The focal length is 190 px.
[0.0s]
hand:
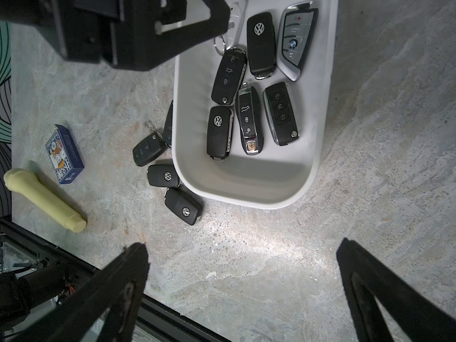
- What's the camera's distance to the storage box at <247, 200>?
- 202 millimetres
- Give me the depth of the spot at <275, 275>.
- 246 millimetres
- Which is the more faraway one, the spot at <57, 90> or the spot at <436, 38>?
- the spot at <57, 90>
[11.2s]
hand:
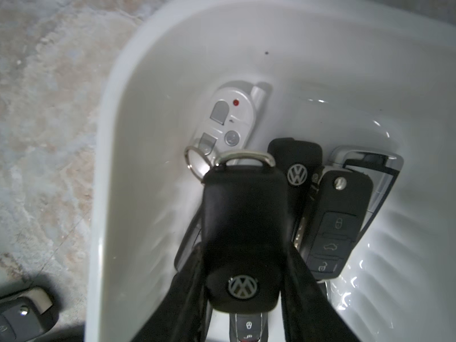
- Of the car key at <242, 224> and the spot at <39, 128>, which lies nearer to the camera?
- the car key at <242, 224>
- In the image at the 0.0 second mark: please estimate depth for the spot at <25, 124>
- 492 millimetres
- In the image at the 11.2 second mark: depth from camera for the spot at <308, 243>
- 103 millimetres
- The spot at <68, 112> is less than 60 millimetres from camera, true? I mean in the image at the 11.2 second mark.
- no
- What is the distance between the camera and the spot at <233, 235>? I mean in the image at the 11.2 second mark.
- 78 millimetres
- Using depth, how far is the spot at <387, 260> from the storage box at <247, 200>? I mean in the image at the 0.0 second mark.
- 161 millimetres
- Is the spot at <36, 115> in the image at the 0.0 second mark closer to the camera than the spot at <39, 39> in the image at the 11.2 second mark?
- no
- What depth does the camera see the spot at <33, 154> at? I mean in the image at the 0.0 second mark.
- 477 millimetres
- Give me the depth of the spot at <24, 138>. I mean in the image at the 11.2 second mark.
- 137 millimetres
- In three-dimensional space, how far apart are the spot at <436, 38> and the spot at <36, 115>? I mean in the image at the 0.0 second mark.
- 712 millimetres
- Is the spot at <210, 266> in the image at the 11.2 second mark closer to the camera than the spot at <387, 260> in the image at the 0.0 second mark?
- yes
